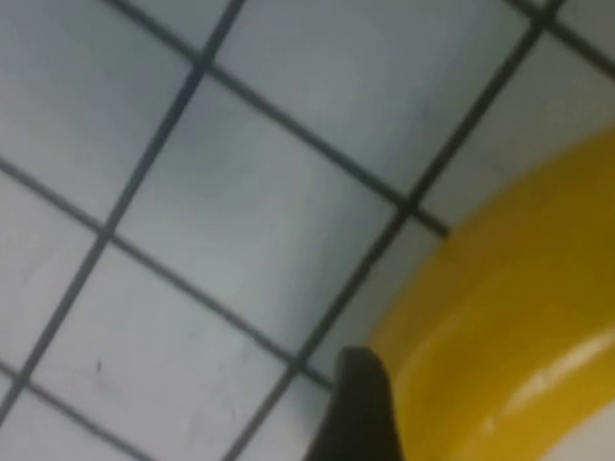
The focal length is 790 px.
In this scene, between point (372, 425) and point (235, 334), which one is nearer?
point (372, 425)

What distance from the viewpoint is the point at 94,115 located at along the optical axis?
0.163 metres

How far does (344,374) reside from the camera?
110mm

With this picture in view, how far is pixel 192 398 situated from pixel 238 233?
0.131 ft

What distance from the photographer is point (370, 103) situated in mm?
156

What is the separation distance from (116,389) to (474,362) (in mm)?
85

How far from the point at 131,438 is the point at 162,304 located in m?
0.034

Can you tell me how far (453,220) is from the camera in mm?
159

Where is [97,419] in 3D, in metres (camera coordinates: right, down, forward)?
(-0.048, 0.043, 0.179)

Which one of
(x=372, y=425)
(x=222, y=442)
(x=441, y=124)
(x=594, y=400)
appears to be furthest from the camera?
(x=222, y=442)

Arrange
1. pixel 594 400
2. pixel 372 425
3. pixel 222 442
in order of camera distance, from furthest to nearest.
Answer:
pixel 222 442 > pixel 594 400 > pixel 372 425

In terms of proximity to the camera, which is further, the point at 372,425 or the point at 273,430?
the point at 273,430

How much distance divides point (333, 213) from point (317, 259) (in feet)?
0.034

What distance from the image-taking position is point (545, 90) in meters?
0.153

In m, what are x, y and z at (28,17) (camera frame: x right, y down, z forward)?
(-0.056, -0.043, 0.160)

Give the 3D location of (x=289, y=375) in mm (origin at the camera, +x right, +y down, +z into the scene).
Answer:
(-4, 31, 170)

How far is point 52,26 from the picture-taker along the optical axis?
0.524ft

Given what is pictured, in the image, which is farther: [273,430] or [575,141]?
[273,430]

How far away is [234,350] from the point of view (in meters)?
0.171

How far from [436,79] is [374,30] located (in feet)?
0.049

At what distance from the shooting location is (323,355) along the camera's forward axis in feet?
0.553

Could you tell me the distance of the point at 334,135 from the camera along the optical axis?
0.158m
